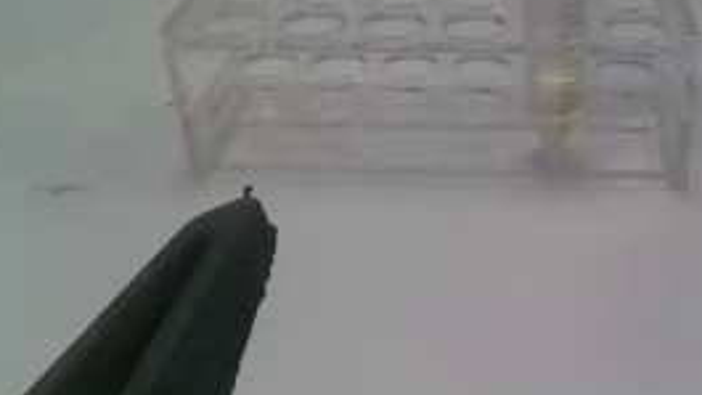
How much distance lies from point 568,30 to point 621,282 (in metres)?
0.115

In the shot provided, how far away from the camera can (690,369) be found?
0.299 metres

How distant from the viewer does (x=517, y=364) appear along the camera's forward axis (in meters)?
0.313

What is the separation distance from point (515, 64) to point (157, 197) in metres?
0.179

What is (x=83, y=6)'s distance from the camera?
2.068 ft

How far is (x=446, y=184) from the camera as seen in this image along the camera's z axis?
415mm

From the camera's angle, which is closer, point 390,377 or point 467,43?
point 390,377

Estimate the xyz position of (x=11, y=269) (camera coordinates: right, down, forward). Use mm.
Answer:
(-140, 32, 398)

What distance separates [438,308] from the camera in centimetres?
34.4

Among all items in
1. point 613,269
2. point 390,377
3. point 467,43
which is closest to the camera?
point 390,377

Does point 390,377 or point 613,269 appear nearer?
point 390,377

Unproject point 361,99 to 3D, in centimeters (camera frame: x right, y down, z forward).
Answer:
(0.7, -4.7, 42.9)

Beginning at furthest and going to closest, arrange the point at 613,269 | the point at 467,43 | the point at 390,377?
the point at 467,43 → the point at 613,269 → the point at 390,377

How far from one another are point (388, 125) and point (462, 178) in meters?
0.047

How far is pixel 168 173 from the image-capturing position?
450 millimetres

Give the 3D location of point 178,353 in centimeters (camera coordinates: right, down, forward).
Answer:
(-1.8, 1.7, 9.5)

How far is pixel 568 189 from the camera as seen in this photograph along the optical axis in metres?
0.401

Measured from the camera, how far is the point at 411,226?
390 mm

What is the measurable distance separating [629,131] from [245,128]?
19.6cm

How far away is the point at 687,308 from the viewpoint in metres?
0.325

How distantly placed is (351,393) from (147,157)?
203 mm

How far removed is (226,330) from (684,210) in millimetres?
317
